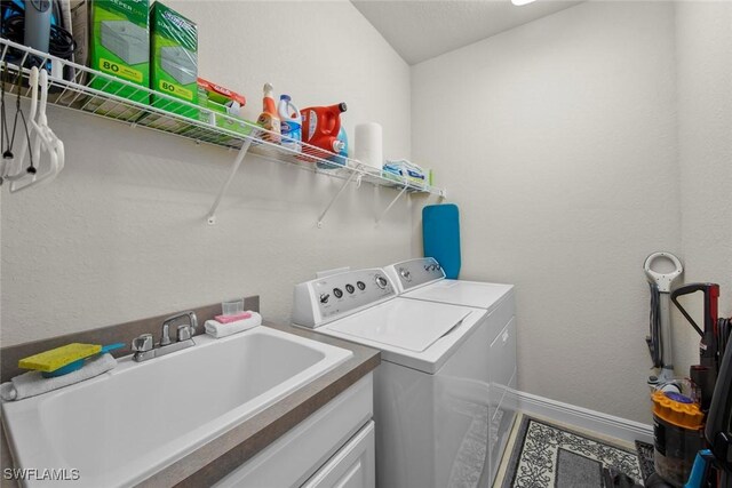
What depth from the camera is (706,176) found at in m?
1.38

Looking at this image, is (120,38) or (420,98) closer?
(120,38)

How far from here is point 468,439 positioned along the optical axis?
3.94 ft

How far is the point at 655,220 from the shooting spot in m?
1.80

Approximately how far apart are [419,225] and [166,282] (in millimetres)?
2055

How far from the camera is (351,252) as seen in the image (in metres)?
1.94

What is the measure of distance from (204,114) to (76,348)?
0.80 metres

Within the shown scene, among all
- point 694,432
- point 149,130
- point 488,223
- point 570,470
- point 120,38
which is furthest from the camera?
point 488,223

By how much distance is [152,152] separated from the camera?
1.04 metres

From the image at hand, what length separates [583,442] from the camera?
191 centimetres

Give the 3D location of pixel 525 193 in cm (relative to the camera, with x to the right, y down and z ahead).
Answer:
(124, -39, 220)

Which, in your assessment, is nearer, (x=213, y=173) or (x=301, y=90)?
(x=213, y=173)

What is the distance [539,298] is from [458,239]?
755 millimetres

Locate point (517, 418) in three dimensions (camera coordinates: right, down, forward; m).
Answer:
(1.15, 1.32, 2.15)

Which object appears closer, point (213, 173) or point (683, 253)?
point (213, 173)

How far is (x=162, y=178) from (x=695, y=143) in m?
2.53

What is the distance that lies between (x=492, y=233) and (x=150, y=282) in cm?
226

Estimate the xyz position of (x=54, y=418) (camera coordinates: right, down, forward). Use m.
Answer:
(-0.74, 0.42, 0.68)

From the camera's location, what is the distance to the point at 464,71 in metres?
2.45

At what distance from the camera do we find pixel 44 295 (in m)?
0.82

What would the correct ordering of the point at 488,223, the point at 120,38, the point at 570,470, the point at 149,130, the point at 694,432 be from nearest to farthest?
the point at 120,38
the point at 149,130
the point at 694,432
the point at 570,470
the point at 488,223

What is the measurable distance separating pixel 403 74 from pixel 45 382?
2.96m

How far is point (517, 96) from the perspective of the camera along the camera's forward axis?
7.32 feet
